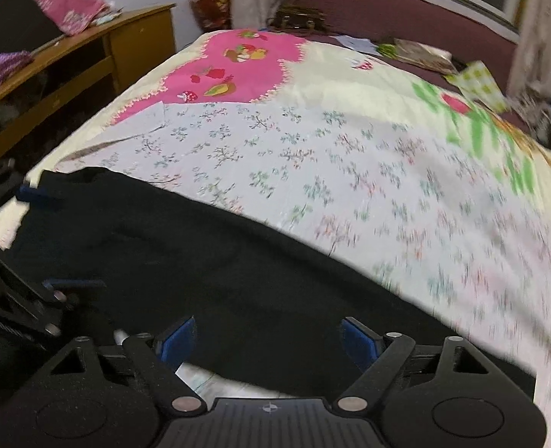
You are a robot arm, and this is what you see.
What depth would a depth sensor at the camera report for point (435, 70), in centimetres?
126.2 cm.
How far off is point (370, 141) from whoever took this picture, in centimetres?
47.9 cm.
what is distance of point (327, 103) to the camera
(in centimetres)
51.3 cm.
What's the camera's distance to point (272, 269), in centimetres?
31.1 cm.
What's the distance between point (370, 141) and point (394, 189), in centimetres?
11.6 cm.
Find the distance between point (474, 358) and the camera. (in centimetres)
6.5 cm.
